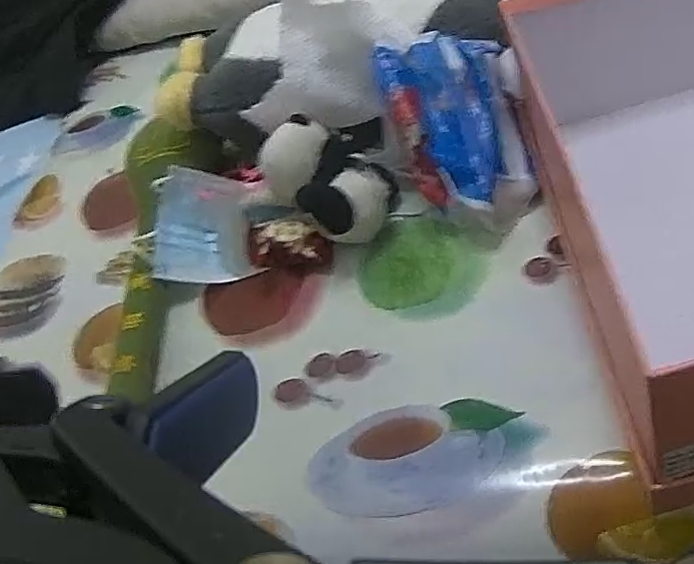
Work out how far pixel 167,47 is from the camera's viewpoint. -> ~0.894m.
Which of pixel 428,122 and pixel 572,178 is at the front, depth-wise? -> Pixel 572,178.
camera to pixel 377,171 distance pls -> ~0.560m.
